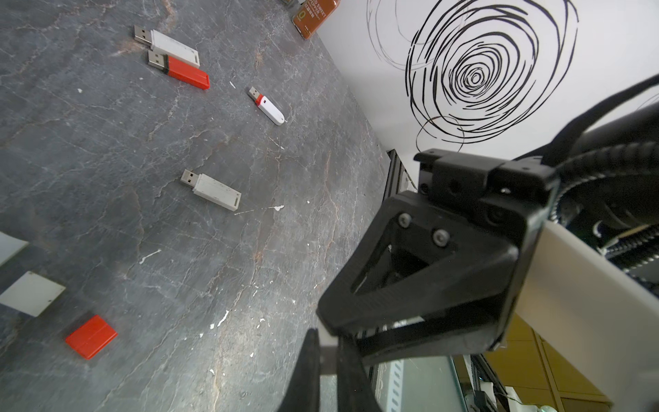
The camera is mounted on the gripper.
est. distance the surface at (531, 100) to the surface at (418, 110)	237 millimeters.
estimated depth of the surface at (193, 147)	220 millimeters.
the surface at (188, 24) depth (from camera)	258 millimeters.
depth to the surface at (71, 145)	156 millimeters.
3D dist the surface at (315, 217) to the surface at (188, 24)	255 millimeters.
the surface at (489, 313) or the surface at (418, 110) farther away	The surface at (418, 110).
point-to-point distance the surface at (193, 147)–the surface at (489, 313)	255 millimeters.
